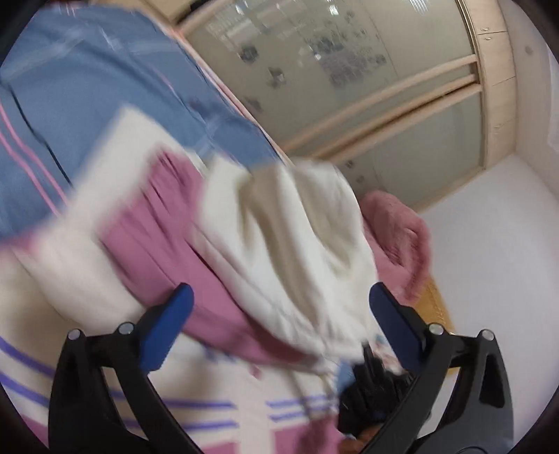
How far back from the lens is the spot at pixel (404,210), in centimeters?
Close to 92 centimeters.
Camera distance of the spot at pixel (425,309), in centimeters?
Depth: 104 centimeters.
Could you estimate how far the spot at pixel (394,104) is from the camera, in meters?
Around 0.91 meters.
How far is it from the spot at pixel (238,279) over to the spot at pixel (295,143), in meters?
Roughly 0.98 meters in a straight line.
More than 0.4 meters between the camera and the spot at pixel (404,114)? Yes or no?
Yes.
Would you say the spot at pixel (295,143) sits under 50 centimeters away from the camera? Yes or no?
No.
